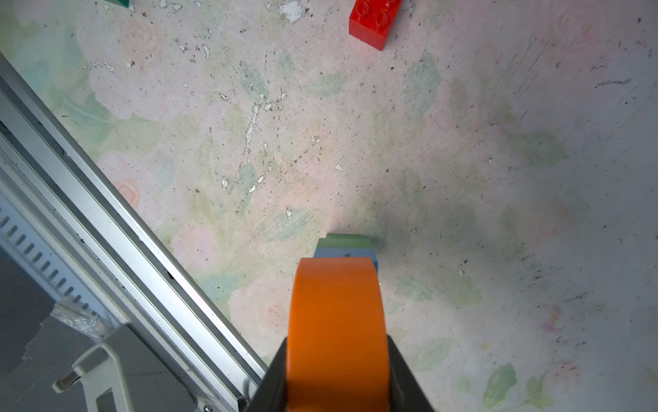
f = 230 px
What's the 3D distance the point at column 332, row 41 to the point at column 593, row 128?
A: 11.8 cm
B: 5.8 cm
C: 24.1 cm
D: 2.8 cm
C: 24.1 cm
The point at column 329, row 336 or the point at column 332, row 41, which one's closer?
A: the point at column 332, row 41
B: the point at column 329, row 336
B: the point at column 329, row 336
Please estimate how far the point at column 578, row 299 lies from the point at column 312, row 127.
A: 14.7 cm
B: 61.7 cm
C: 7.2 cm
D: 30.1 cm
D: 30.1 cm
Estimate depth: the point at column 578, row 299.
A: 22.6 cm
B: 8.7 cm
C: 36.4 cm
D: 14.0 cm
A: 22.6 cm
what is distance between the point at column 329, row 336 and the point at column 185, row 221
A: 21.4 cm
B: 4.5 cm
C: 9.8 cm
A: 21.4 cm
